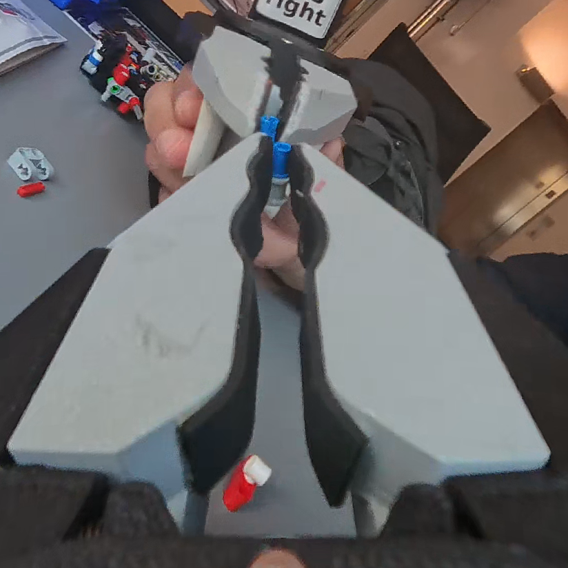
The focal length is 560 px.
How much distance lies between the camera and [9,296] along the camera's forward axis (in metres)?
0.200

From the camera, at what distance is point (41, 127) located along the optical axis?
11.37 inches

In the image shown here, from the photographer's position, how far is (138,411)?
0.072 meters

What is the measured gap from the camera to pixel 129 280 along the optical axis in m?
0.090

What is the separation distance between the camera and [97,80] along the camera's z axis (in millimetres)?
377

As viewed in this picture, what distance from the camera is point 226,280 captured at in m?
0.090

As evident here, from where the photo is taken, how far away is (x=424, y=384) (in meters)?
0.075

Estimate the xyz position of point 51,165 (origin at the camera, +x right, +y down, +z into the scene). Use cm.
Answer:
(-11.2, -5.8, 25.9)

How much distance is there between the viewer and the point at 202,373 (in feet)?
0.251

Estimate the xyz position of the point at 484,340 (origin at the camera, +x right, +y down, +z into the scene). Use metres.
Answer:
(0.028, 0.007, 0.081)

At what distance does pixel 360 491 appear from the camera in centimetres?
8.0
